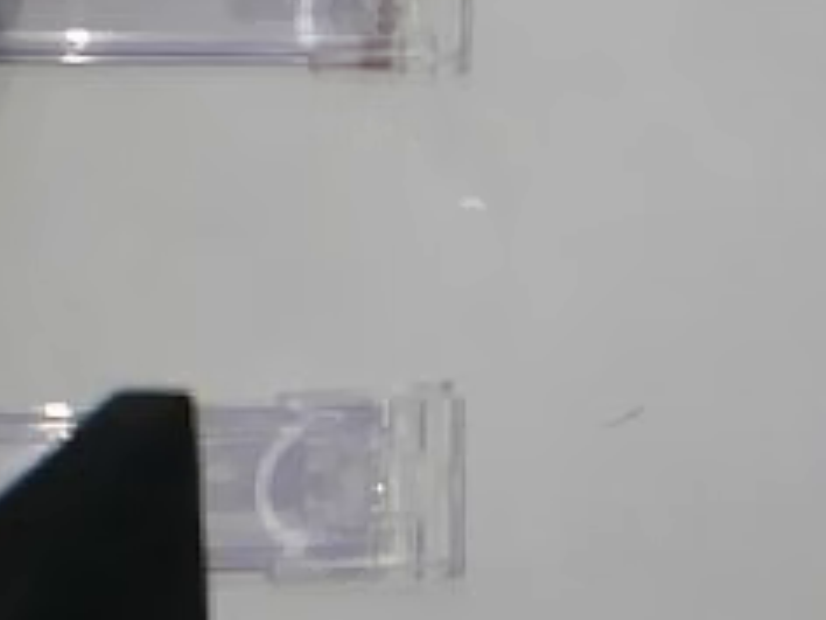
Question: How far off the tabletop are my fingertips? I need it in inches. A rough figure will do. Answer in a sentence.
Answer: The drop is 8 inches.

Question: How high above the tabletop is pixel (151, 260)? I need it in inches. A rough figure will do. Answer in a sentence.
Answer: Its height is 0 inches.

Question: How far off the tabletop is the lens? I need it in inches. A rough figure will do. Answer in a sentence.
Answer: The camera is at 13 inches.

